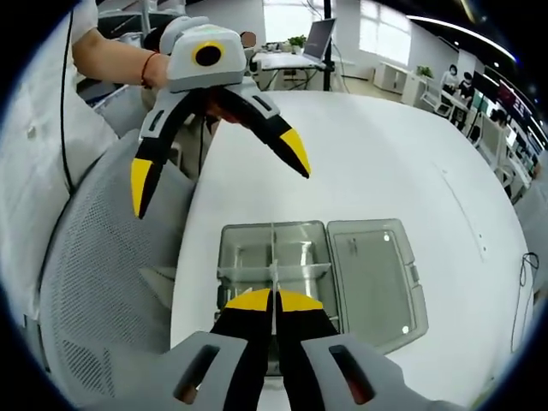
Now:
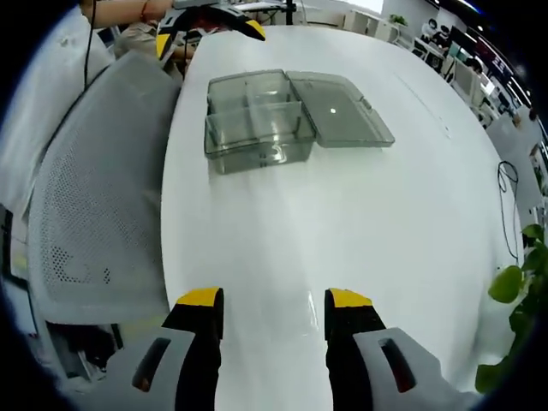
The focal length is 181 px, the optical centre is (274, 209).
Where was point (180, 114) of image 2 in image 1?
[189, 245]
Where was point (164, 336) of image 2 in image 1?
on the gripper
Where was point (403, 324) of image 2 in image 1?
out of view
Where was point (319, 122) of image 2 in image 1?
[353, 322]
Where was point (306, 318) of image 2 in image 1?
out of view
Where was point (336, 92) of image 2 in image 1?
[383, 254]
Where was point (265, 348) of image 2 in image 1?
out of view
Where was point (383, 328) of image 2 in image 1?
on the gripper
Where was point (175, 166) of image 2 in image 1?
[185, 328]
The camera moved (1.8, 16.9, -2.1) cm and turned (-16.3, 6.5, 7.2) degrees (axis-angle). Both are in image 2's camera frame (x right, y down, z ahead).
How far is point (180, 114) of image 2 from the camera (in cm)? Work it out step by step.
Same point in image 1: (189, 245)
Lens distortion: too large to triangulate
Depth ≈ 25.4 cm
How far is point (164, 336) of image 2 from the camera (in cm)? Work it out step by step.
Same point in image 1: it moves with the camera, so can't triangulate
Depth ≈ 4.9 cm
